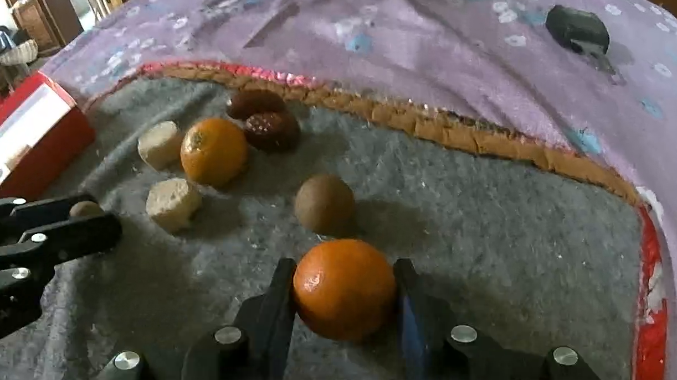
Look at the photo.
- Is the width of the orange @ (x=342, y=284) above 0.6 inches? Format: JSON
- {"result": true}
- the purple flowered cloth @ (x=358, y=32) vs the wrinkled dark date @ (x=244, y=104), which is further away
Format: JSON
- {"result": "purple flowered cloth"}
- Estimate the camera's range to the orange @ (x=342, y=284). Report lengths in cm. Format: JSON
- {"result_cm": 9.7}
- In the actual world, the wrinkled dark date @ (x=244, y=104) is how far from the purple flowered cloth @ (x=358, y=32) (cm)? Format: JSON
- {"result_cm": 10.9}
